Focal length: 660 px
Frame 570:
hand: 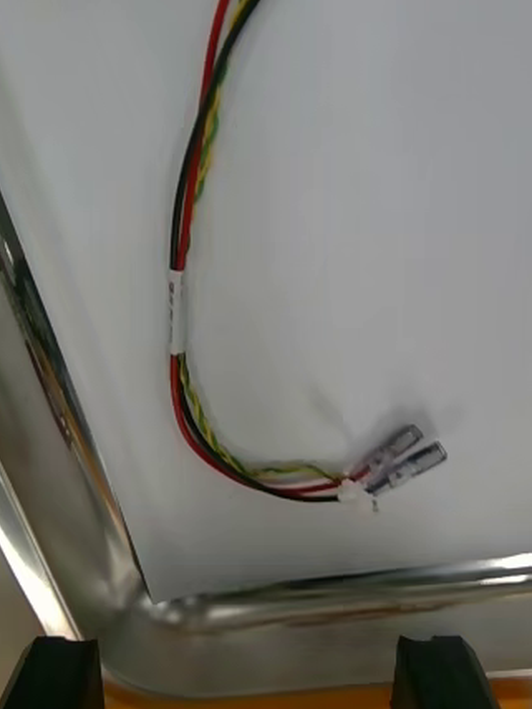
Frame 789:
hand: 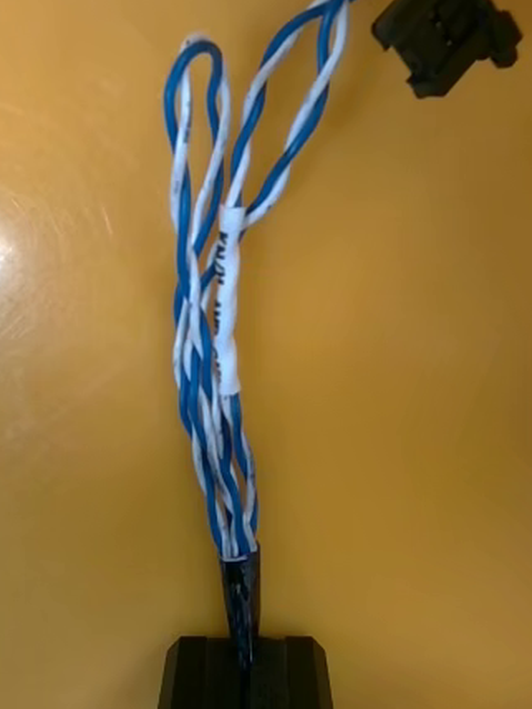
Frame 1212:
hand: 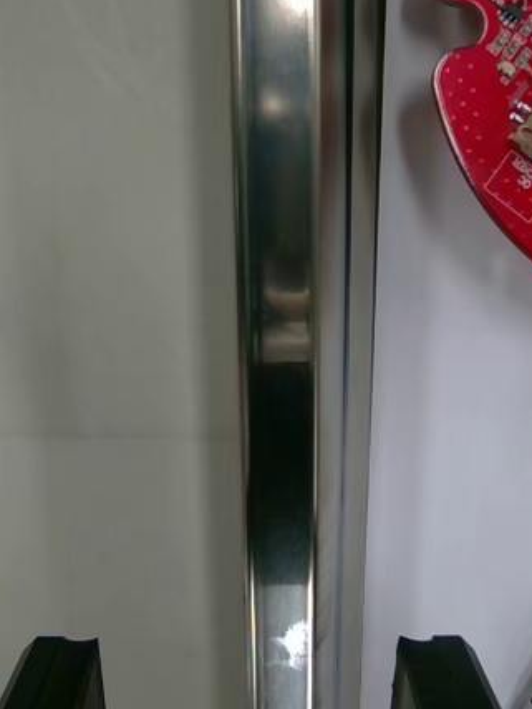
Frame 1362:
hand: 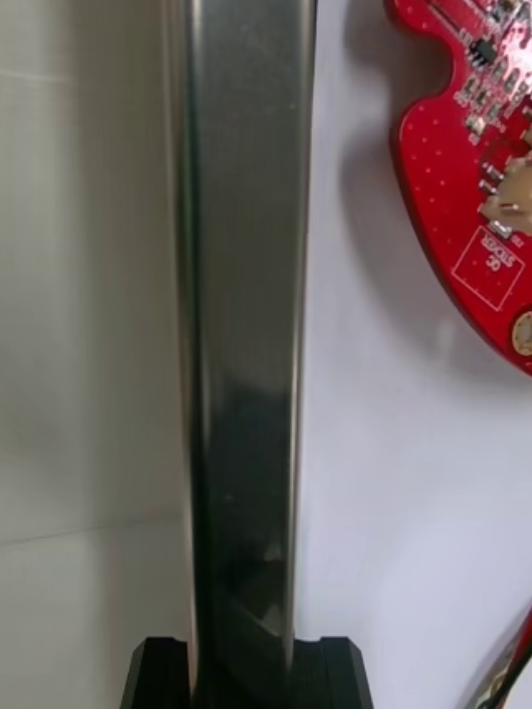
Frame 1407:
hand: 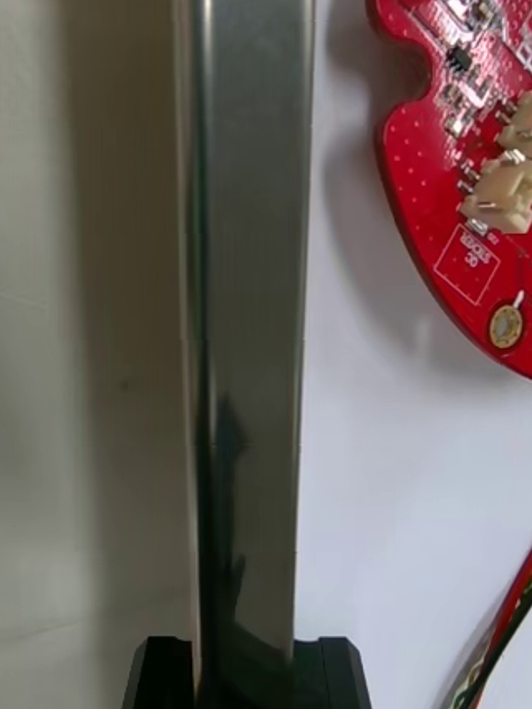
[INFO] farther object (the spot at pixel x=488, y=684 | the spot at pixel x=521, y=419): spot at pixel x=488, y=684
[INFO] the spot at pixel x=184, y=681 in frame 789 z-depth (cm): 9.1
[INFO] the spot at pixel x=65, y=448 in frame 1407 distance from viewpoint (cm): 9.9
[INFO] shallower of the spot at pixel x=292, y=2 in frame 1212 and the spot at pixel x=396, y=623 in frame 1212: spot at pixel x=292, y=2 in frame 1212
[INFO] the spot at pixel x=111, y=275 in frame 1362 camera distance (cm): 9.5
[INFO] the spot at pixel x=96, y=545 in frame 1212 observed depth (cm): 14.2
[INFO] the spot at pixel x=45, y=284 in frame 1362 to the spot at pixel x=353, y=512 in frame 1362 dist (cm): 7.2
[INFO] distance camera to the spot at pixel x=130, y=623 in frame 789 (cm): 9.9
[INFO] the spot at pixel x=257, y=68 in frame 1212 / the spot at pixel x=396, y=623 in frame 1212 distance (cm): 11.6
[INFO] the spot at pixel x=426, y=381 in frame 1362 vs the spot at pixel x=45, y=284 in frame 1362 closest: spot at pixel x=45, y=284 in frame 1362
